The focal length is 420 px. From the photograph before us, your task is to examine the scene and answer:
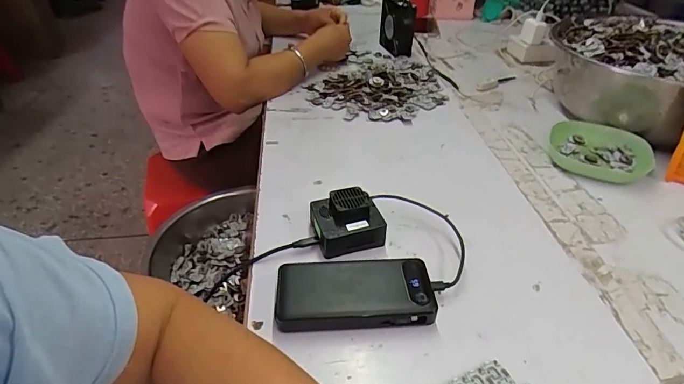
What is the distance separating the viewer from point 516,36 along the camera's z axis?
1086 millimetres

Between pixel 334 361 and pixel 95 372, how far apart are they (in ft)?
0.659

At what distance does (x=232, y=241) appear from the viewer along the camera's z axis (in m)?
0.858

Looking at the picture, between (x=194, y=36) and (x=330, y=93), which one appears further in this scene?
(x=330, y=93)

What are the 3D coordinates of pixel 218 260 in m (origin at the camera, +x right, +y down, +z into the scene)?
(-0.246, 0.136, 0.835)

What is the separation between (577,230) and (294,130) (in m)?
0.457

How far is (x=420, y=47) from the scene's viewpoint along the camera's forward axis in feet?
3.581

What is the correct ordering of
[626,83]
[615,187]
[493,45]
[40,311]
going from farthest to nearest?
[493,45]
[626,83]
[615,187]
[40,311]

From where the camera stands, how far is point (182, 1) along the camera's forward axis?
28.05 inches

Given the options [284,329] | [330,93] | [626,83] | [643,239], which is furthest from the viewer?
[330,93]

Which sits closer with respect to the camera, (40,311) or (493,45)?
(40,311)

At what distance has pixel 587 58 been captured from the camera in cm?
73.6

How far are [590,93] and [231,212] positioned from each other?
0.755m

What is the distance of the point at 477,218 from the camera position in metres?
0.552

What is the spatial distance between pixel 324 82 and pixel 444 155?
32.6 cm

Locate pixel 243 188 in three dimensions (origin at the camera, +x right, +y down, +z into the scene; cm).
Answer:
(-22.3, -0.8, 94.6)

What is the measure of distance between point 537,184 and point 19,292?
0.611 metres

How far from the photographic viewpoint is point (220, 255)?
84.2cm

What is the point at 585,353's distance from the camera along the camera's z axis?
0.394 m

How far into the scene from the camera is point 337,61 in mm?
994

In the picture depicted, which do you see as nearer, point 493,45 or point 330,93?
point 330,93

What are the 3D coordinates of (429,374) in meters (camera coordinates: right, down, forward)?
(0.078, 0.163, 0.375)

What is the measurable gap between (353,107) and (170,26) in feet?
1.163
